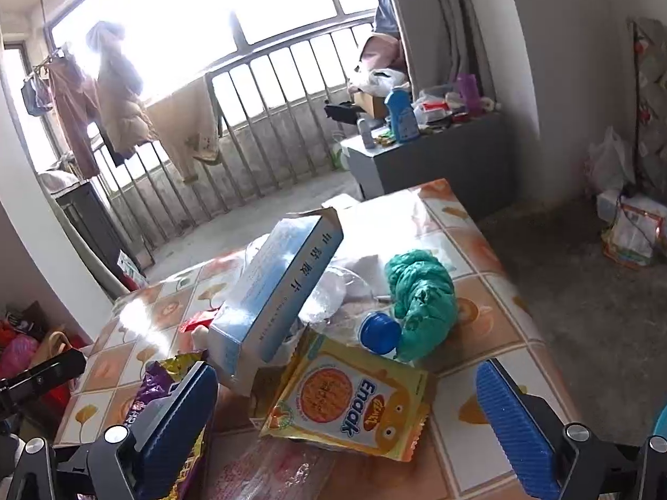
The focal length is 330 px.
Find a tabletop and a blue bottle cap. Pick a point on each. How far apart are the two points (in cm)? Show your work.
Tabletop: at (490, 464), depth ≈ 17.4 cm
Blue bottle cap: at (380, 333), depth ≈ 25.2 cm
Difference in the image plane ≈ 10.3 cm
Depth difference = 25.2 - 17.4 = 7.8 cm
Total distance = sqrt(difference in the image plane^2 + depth difference^2) = sqrt(10.3^2 + 7.8^2) = 12.9 cm
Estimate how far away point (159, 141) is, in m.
2.001
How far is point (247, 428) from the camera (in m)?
0.257
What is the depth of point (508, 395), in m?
0.083
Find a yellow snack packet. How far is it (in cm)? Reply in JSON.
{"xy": [356, 411], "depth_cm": 21.9}
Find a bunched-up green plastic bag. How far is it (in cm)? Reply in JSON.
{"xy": [420, 293], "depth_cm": 25.0}
